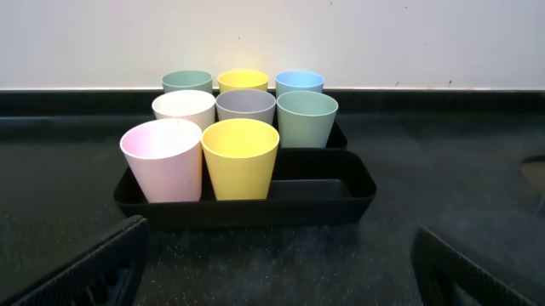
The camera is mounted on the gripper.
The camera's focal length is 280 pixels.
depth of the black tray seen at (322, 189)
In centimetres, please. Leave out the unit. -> 33.5
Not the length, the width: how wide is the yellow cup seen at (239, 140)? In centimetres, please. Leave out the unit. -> 6.4
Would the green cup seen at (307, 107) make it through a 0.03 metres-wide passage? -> No.
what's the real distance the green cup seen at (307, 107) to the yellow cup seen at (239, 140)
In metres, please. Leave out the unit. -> 0.118
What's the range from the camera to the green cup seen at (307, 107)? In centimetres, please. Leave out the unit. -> 36.8
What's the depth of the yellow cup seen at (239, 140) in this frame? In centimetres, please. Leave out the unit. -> 29.9
